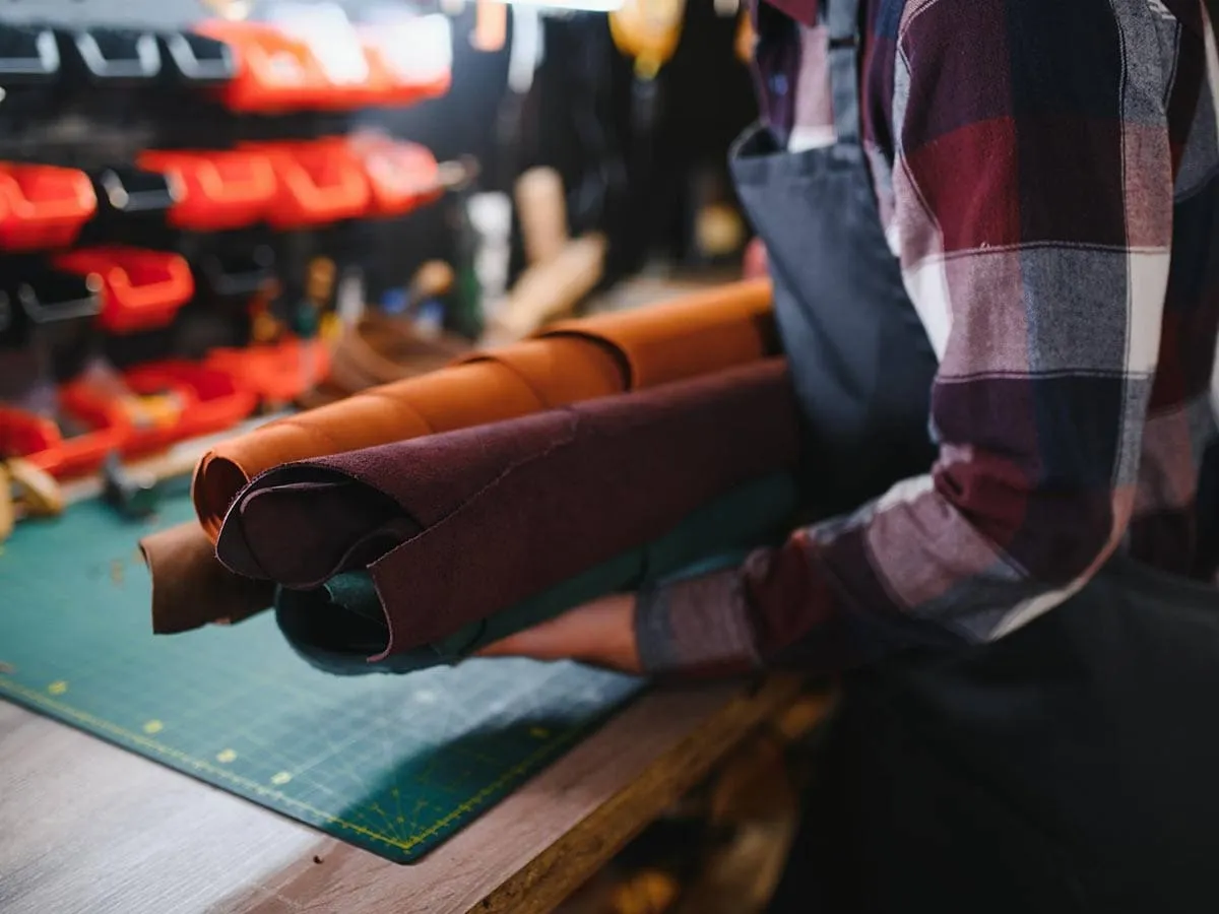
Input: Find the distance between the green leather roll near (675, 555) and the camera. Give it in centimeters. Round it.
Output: 125 cm
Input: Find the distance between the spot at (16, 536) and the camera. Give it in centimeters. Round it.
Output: 146 cm
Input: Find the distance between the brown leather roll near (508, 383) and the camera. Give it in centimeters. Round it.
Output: 122 cm
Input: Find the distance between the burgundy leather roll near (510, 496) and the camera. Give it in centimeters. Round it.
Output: 110 cm
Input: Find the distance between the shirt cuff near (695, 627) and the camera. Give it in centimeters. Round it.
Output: 121 cm
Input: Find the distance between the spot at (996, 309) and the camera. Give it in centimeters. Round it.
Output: 108 cm
